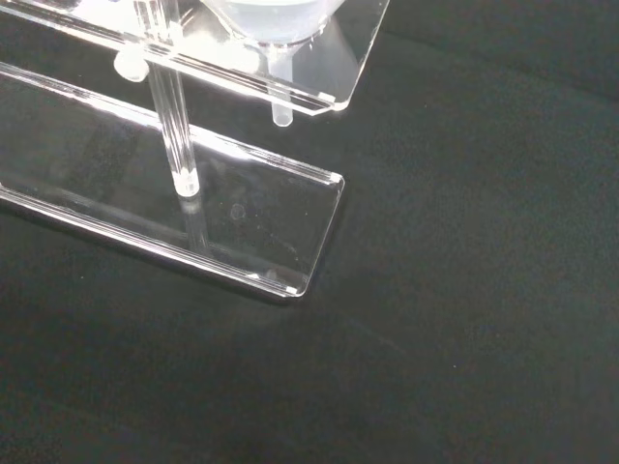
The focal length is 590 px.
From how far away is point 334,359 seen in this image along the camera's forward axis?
1.186 ft

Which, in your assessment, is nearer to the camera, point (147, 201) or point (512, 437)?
point (512, 437)

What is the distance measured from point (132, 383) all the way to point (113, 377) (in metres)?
0.012

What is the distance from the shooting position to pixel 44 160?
0.402m

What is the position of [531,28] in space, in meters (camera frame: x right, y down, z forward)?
(0.183, -0.172, 0.500)

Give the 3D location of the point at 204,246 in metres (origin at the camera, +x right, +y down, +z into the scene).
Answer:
(-0.070, 0.009, 0.385)

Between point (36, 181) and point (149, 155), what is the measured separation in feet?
0.244

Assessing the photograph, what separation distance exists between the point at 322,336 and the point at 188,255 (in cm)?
10.1

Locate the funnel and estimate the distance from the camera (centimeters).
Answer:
[274, 22], 21.0 centimeters

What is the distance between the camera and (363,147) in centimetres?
43.2

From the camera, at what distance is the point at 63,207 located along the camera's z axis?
389mm

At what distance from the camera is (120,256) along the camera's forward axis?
0.378 meters

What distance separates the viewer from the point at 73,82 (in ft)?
1.421

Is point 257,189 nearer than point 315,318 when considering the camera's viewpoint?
No

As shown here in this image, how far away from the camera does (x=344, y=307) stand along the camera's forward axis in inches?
14.82

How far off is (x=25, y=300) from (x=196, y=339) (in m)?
0.106

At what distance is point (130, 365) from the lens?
0.349 m

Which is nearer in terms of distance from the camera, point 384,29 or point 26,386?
point 26,386
